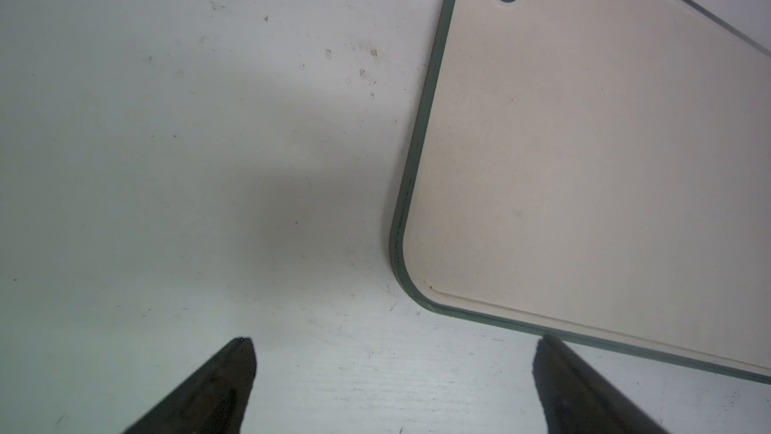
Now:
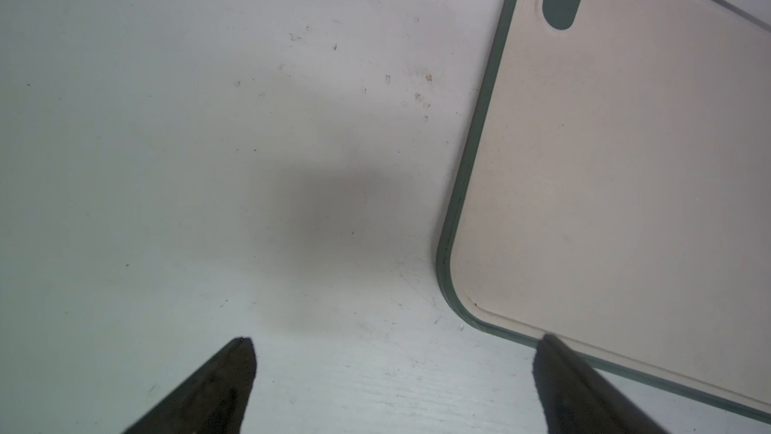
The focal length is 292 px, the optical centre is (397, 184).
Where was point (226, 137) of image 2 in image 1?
[138, 123]
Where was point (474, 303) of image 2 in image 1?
[429, 286]
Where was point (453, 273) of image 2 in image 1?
[406, 257]
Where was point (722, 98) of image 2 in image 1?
[657, 72]
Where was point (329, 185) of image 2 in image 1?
[267, 173]
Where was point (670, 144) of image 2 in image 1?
[612, 116]
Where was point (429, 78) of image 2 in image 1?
[374, 53]
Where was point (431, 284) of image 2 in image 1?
[384, 270]
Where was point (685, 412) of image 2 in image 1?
[630, 368]
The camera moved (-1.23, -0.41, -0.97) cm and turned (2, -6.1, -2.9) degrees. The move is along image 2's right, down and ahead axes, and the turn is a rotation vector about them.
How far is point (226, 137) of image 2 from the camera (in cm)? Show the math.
Same point in image 1: (138, 123)
Lens distortion: small
Without the rotation = (138, 123) rotated by (-2, 6.1, 2.9) degrees = (193, 127)
Disparity in x = 193 − 226 = -33 px
Pixels from centre = 193 − 397 = -204 px
Depth = (focal length × move right − pixels from centre × move ahead) ÷ disparity = (292 × (-1.23) − (-204) × (-0.97)) ÷ (-33) = (-359.16 − 197.88) ÷ (-33) = -557.04 ÷ (-33) = 16.9 cm
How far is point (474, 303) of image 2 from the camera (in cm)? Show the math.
Same point in image 1: (429, 286)
Lens distortion: small
Without the rotation = (429, 286) rotated by (-2, 6.1, 2.9) degrees = (456, 302)
Disparity in x = 456 − 474 = -18 px
Pixels from centre = 456 − 397 = 59 px
Depth = (focal length × move right − pixels from centre × move ahead) ÷ disparity = (292 × (-1.23) − 59 × (-0.97)) ÷ (-18) = (-359.16 − (-57.23)) ÷ (-18) = -301.93 ÷ (-18) = 16.8 cm
